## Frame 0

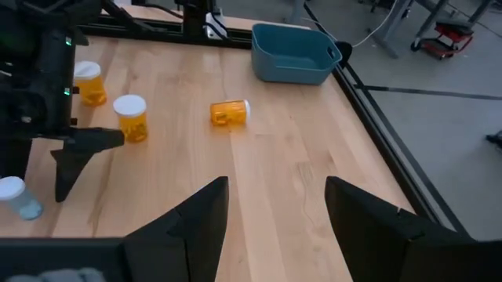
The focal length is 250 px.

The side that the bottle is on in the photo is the left.
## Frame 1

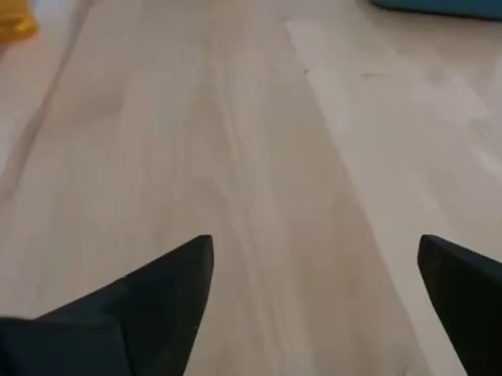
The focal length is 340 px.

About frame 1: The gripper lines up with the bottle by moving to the left.
